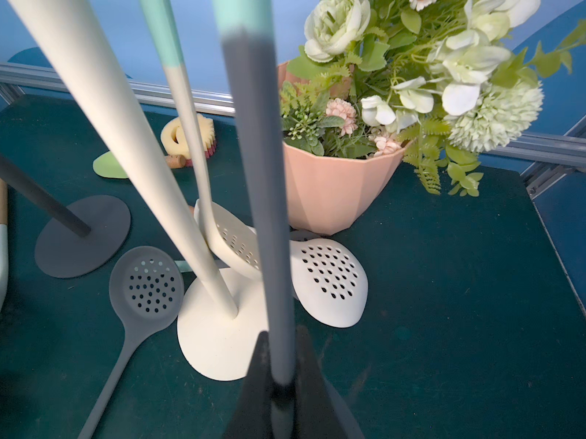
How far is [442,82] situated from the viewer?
177 millimetres

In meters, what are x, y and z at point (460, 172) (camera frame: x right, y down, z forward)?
(0.163, -0.044, 0.254)

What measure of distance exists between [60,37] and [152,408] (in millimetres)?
337

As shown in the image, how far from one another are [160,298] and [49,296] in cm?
17.1

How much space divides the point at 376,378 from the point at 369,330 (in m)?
0.050

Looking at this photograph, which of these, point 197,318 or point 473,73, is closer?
point 473,73

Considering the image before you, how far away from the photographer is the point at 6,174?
245mm

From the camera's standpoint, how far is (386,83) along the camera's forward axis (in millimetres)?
217

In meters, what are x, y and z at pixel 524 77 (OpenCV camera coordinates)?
(0.158, -0.091, 0.178)

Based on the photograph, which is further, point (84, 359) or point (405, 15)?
point (84, 359)

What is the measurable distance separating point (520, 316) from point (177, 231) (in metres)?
0.451

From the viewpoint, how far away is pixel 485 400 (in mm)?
315

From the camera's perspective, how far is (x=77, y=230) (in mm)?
354

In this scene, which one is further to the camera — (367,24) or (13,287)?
(13,287)

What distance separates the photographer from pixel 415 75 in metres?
0.189

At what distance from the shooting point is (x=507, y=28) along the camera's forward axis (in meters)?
0.164

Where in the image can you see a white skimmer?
(232,235)

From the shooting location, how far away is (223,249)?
8.11 inches
